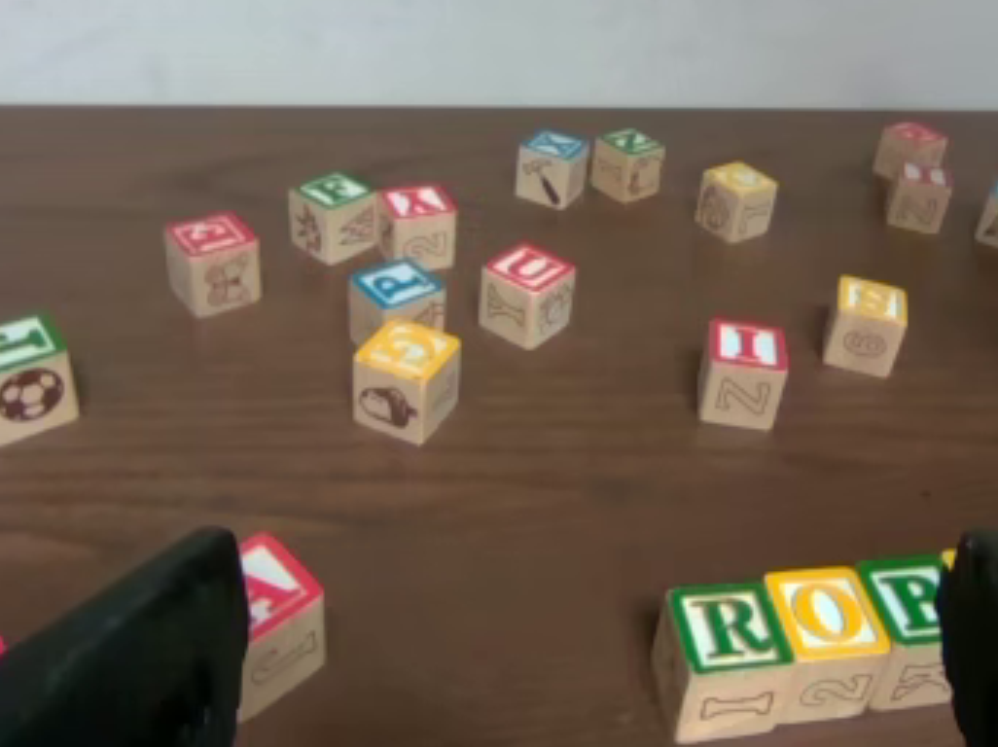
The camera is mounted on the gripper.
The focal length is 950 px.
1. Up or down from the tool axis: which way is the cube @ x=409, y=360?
down
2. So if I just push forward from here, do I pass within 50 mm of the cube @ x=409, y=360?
No
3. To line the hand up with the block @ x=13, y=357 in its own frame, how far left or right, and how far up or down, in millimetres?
195 left, then 102 down
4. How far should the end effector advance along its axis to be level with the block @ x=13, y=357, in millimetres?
200
